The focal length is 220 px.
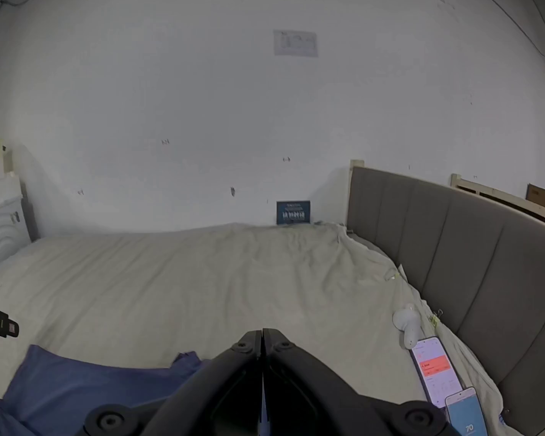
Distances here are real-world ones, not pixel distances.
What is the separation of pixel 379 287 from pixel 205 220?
88.1 cm

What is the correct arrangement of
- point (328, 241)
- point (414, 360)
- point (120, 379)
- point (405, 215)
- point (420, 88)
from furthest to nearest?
point (420, 88)
point (328, 241)
point (405, 215)
point (414, 360)
point (120, 379)

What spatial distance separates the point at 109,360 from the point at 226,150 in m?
0.956

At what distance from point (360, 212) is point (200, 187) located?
764 millimetres

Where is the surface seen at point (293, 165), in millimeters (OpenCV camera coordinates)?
(105, -264, 1061)

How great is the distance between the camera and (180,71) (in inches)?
34.51

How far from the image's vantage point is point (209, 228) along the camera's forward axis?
105.7 centimetres

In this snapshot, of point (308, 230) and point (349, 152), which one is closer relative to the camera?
point (308, 230)

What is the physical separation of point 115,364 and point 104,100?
4.173 feet

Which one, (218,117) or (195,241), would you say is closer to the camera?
(195,241)

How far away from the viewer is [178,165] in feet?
3.324

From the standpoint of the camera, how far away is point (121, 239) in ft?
2.987

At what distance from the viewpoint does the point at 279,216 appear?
1127 millimetres

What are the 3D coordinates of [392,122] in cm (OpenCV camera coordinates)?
(66.4, -53.9, 102.2)

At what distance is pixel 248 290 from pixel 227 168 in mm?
678

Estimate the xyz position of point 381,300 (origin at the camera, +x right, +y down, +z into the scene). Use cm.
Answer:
(27.5, 20.0, 47.3)

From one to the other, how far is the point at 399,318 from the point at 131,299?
2.230 feet

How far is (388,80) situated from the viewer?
3.114ft

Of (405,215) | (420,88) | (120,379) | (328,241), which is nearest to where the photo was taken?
(120,379)

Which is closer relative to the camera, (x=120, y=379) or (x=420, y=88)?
(x=120, y=379)

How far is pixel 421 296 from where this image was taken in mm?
452

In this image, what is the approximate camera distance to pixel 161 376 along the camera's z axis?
0.921 feet

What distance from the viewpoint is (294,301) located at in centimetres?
50.2
